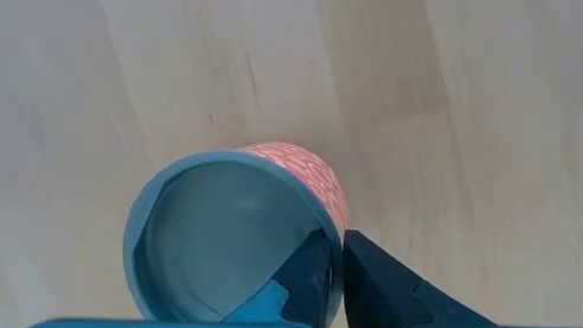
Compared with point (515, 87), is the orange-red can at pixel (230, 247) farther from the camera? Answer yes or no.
No.

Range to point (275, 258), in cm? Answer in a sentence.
Point (275, 258) appears at a camera distance of 12.4 cm.

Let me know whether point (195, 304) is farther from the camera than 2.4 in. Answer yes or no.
Yes.

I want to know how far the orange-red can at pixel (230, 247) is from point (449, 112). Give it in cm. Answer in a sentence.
The actual distance between the orange-red can at pixel (230, 247) and point (449, 112) is close to 11.6 cm.

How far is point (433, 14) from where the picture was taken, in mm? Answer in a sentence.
Looking through the camera, point (433, 14) is about 171 mm away.

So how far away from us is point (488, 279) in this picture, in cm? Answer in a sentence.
Point (488, 279) sits 18.1 cm from the camera.

